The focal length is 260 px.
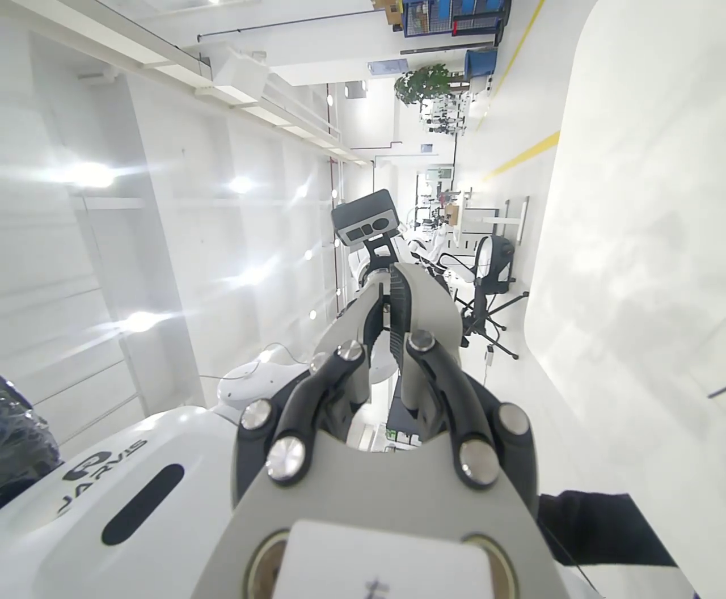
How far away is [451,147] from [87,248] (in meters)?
7.201

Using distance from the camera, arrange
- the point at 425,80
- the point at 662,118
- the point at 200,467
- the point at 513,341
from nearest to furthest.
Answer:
1. the point at 662,118
2. the point at 200,467
3. the point at 513,341
4. the point at 425,80

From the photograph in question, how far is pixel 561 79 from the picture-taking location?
6.969 ft

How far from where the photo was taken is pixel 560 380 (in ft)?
1.300

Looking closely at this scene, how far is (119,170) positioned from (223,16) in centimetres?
316.0

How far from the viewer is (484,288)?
2.874m

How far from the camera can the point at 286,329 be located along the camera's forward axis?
18.384 ft

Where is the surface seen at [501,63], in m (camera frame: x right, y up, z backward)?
(1.908, 3.532, -4.126)

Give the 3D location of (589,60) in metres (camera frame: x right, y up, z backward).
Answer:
(0.325, 0.349, -0.402)

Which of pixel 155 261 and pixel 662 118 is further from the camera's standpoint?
pixel 155 261

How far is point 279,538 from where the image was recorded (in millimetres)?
49

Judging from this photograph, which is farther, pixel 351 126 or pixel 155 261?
pixel 351 126

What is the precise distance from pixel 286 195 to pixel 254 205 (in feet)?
2.906

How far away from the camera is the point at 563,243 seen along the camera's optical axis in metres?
0.431

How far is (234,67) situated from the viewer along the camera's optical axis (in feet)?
12.449

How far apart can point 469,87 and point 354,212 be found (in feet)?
21.025

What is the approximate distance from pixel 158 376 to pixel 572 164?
18.001ft

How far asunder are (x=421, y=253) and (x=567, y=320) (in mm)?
2766

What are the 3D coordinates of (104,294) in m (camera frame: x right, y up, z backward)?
(-3.794, -0.190, -3.421)

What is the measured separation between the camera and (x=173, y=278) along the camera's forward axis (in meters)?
3.647

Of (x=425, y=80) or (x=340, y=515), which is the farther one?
(x=425, y=80)

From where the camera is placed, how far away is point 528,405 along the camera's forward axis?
2.262 meters

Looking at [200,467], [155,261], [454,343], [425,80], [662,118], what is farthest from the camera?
[425,80]
